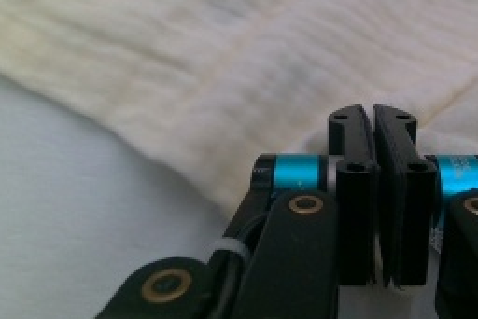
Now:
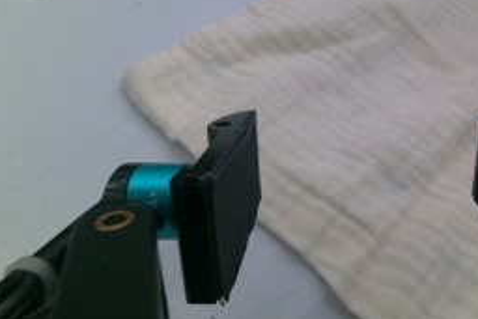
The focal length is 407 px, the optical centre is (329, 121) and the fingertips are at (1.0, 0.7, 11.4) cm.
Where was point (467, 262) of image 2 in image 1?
[319, 72]
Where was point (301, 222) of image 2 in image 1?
[91, 79]
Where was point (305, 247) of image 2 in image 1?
[99, 108]
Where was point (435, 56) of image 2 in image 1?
out of view
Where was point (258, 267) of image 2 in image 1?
[41, 151]
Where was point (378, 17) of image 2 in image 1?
out of view
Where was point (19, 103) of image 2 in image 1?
out of view
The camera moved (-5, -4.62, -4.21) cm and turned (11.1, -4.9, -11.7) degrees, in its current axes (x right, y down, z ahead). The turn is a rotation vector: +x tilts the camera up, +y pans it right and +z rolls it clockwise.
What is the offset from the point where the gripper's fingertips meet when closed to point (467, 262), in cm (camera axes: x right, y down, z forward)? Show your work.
Match in image 1: (319, 72)
Lens distortion: small
With the camera's turn undone = (319, 72) rotated by (-11.1, 4.9, 11.7) degrees = (356, 153)
Shift in x = 356 - 467 = -111 px
Pixels from centre = 356 - 329 = 27 px
Depth = (focal length · move right - pixels from centre · move ahead) / shift = (407 · (-5) - 27 · (-4.21)) / (-111) = (-2035 - (-113.67)) / (-111) = -1921.33 / (-111) = 17.3 cm
Right of the camera = (x - centre x) · depth / focal length = (467 - 329) · 17.3 / 407 = 5.9 cm
Down from the camera = (y - centre y) · depth / focal length = (262 - 121) · 17.3 / 407 = 6.0 cm
Offset = (right, down, depth) - fingertips = (5.9, 6.0, 17.3) - (1.0, 0.7, 11.4) = (4.9, 5.3, 5.9) cm
If I closed now, would that point be between the fingertips? no
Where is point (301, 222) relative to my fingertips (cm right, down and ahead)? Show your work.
Match in image 1: (91, 79)
Lens distortion: small
With the camera's turn undone = (91, 79) rotated by (-11.1, 4.9, 11.7) degrees = (143, 116)
Shift in x = 143 - 301 = -158 px
Pixels from centre = 143 - 329 = -186 px
Depth = (focal length · move right - pixels from centre · move ahead) / shift = (407 · (-5) - (-186) · (-4.21)) / (-158) = (-2035 - 783.06) / (-158) = -2818.06 / (-158) = 17.8 cm
Right of the camera = (x - centre x) · depth / focal length = (301 - 329) · 17.8 / 407 = -1.2 cm
Down from the camera = (y - centre y) · depth / focal length = (222 - 121) · 17.8 / 407 = 4.4 cm
Offset = (right, down, depth) - fingertips = (-1.2, 4.4, 17.8) - (1.0, 0.7, 11.4) = (-2.2, 3.7, 6.4) cm
If I closed now, would that point be between the fingertips? no
